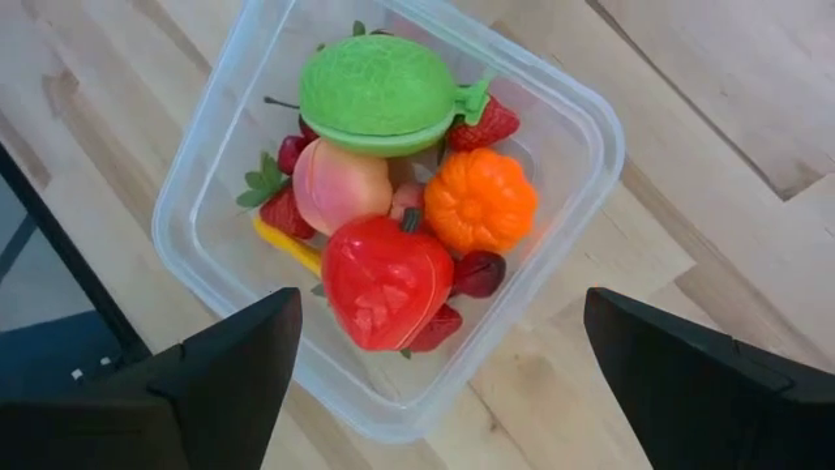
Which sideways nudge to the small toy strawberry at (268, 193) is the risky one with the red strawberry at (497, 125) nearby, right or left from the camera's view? right
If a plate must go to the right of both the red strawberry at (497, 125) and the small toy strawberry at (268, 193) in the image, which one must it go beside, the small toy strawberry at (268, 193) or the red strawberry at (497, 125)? the red strawberry
